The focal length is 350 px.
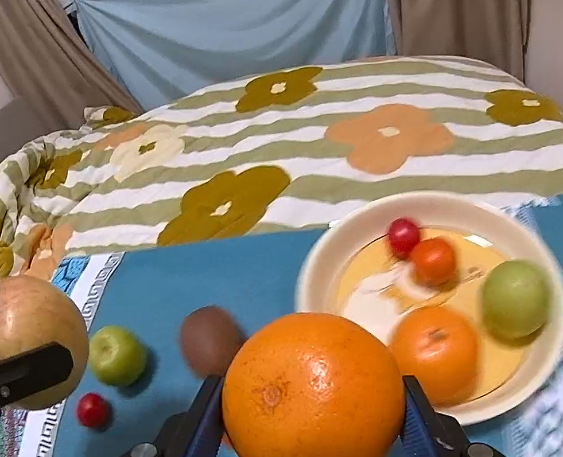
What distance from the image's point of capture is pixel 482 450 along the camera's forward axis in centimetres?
6.0

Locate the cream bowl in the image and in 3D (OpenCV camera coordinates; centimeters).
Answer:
[325, 246], at (3.5, 1.4, 28.0)

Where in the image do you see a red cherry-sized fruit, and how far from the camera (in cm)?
[92,408], 24.0 cm

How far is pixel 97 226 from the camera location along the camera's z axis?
0.87 metres

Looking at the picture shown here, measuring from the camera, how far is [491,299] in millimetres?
199

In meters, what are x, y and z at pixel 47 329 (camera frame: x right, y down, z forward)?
(-0.111, 0.041, 0.133)

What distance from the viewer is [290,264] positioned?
32.5 cm

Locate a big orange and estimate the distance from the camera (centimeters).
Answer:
(313,402), 8.3 centimeters

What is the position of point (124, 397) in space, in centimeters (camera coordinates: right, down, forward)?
(-14.5, 14.4, 26.7)

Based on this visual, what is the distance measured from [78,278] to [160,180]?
20.92 inches

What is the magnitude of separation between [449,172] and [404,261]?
443 mm

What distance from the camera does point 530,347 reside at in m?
0.19

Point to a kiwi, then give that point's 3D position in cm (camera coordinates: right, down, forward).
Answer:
(210, 338), at (-5.4, 8.0, 24.7)

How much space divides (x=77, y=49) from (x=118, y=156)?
779mm

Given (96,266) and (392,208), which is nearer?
(392,208)

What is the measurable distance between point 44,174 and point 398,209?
1.31m

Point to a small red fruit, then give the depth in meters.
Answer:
(404, 234), 0.273 meters

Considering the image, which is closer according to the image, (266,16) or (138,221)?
(138,221)

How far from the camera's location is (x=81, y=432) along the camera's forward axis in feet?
0.82

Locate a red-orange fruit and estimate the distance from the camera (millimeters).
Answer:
(434, 259), 243 millimeters

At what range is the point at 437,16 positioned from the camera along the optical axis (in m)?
1.05

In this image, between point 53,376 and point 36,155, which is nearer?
point 53,376

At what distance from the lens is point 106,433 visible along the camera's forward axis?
0.803 ft
